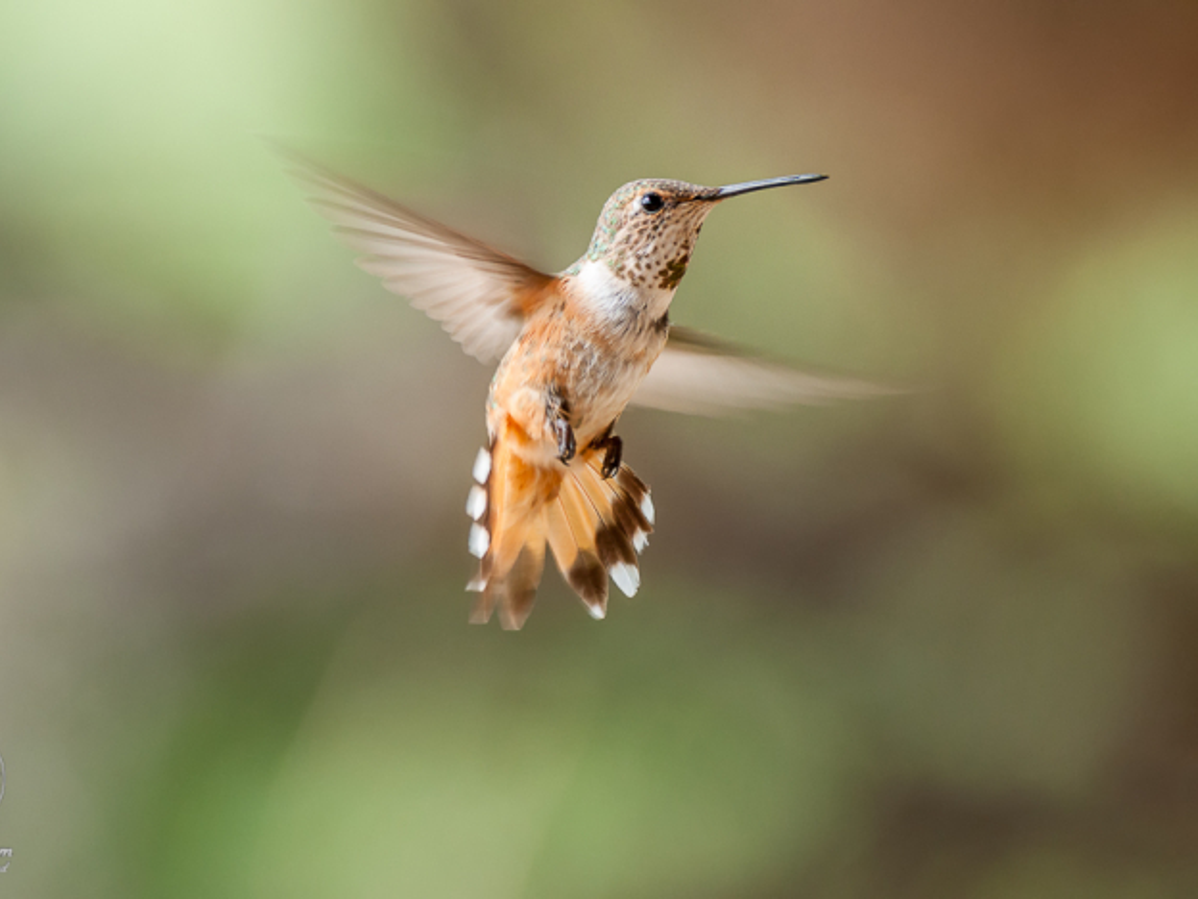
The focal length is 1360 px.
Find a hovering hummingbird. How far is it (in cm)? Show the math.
Location: (569, 371)
Edge pixels: (327, 170), (638, 584)
Size in pixels = sqrt((638 - 327)^2 + (584 - 170)^2) = 518 px
Actual size: about 7.3 cm
Distance from the camera = focal length * actual size / size in pixels = 1360 * 7.3 / 518 = 19.2 cm
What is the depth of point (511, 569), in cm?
20.4
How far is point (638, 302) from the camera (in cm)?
17.5
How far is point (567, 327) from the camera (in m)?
0.182
